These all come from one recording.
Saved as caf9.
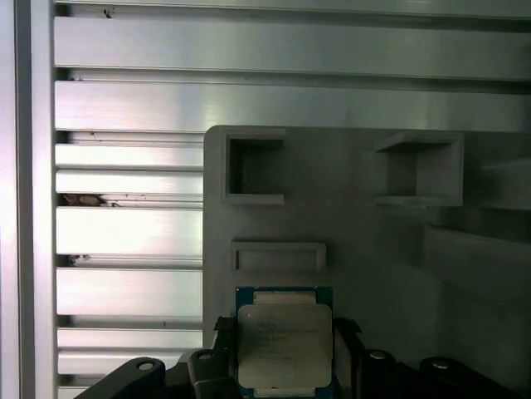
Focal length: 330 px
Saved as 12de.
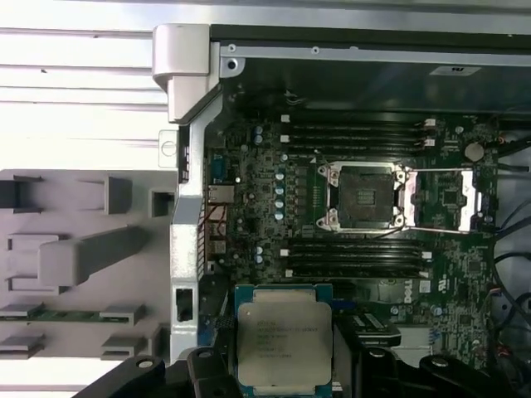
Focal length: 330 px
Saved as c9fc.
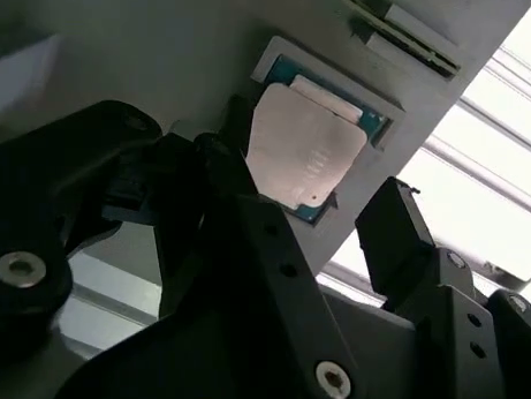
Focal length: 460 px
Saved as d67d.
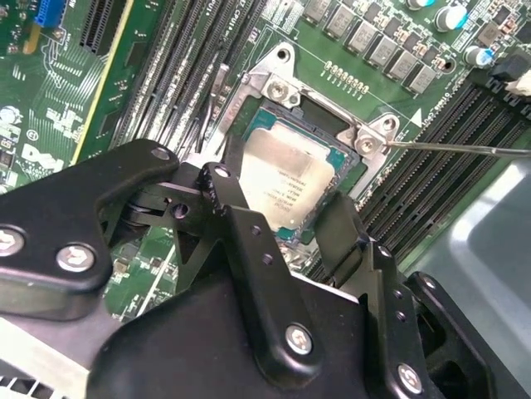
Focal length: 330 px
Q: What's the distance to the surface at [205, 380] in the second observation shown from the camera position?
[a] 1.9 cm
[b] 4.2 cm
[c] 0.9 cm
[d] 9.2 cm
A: d
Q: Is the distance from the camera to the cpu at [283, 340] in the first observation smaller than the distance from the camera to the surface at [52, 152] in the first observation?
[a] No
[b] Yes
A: b
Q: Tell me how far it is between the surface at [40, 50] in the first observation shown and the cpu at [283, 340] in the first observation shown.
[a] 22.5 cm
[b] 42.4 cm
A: a
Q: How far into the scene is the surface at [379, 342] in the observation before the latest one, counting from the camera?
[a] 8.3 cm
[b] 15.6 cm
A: a
